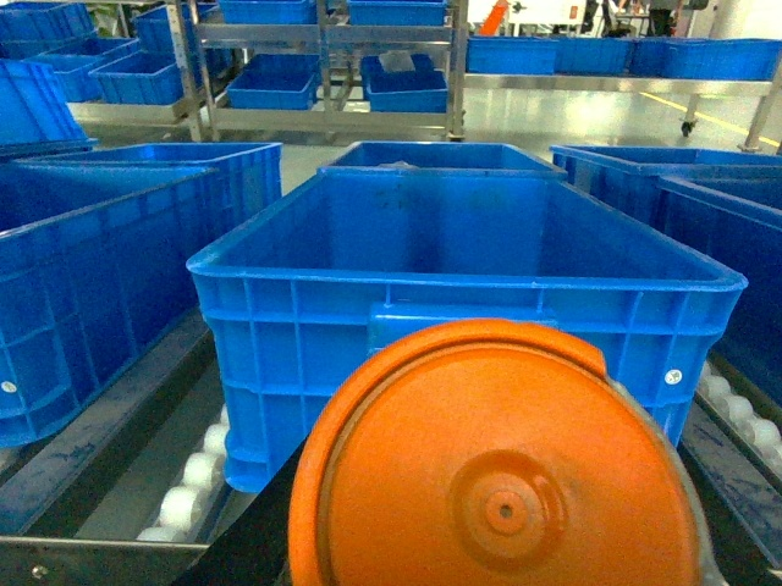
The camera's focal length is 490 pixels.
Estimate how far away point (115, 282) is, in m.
0.459
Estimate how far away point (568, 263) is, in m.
0.561
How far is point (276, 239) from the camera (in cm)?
42.2
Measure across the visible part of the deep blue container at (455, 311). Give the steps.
True span ≈ 30.7 cm
Endpoints: (215, 340), (742, 277)
Apparent span = √((742 - 215)² + (340 - 277)²) = 531 px
